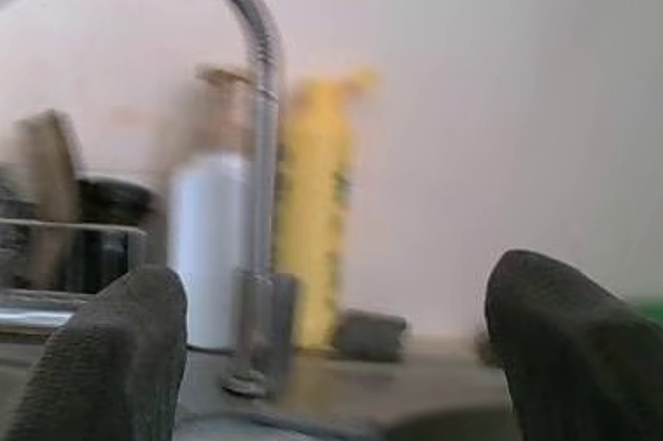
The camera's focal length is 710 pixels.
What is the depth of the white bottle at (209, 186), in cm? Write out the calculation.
Actual size ≈ 18.6 cm
Endpoints: (201, 347), (215, 69)
Size in pixels = sqrt((215 - 201)^2 + (347 - 69)^2) = 278 px
Distance from the camera = focal length * actual size / size in pixels = 710 * 18.6 / 278 = 47.5 cm
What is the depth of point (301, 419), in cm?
38.5
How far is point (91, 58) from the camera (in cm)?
51.0
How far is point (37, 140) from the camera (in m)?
0.445
